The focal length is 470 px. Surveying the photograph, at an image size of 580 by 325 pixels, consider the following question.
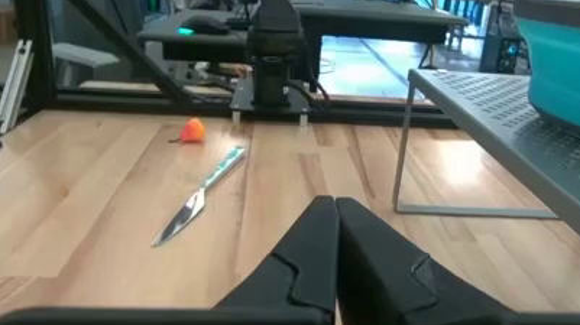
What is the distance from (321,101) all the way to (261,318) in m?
0.777

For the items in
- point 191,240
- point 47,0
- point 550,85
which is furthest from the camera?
point 47,0

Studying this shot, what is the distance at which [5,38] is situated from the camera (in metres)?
3.811

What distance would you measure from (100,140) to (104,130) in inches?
1.54

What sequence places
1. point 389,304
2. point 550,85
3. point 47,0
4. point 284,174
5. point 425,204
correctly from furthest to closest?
point 47,0 > point 284,174 > point 425,204 > point 550,85 > point 389,304

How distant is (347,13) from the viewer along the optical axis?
1073 mm

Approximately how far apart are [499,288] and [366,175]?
228 mm

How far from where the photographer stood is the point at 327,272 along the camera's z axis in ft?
0.229

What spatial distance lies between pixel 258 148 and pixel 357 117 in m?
0.206

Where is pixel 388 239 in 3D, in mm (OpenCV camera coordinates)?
(17, 13, 81)

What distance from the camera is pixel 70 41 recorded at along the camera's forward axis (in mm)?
1650

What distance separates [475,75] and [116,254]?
0.374 meters

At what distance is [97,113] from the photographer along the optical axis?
29.11 inches

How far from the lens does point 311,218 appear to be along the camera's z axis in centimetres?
9.0

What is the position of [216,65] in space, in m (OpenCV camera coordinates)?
(-0.173, -0.228, 1.097)

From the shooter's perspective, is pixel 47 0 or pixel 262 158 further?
pixel 47 0

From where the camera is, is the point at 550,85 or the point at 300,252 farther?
the point at 550,85

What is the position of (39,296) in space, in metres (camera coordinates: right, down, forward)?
(-0.186, 0.100, 0.357)

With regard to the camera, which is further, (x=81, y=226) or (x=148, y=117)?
(x=148, y=117)

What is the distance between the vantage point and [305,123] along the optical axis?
75.0 centimetres

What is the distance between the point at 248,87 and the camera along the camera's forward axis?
824 millimetres

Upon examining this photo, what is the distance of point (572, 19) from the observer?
10.04 inches

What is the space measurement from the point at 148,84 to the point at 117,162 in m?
0.297
